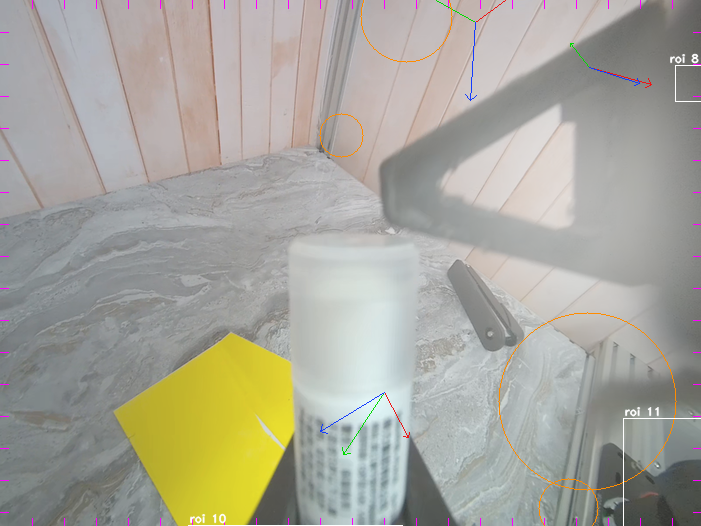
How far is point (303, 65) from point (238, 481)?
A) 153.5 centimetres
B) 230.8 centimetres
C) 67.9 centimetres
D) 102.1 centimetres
C
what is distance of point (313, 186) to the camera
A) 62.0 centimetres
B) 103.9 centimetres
A
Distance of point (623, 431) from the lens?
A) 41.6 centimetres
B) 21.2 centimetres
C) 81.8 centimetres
A
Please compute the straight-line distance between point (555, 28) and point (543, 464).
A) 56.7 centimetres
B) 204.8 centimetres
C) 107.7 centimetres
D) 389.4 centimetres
A
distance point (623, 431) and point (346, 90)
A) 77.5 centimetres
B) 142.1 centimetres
A
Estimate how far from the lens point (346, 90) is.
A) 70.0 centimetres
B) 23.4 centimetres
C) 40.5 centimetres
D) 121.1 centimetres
A
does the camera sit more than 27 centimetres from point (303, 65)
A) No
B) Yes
B
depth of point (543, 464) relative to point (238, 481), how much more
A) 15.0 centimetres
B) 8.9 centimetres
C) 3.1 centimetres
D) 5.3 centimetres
B
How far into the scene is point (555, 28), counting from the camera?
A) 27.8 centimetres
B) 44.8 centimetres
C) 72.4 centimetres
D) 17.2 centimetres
B
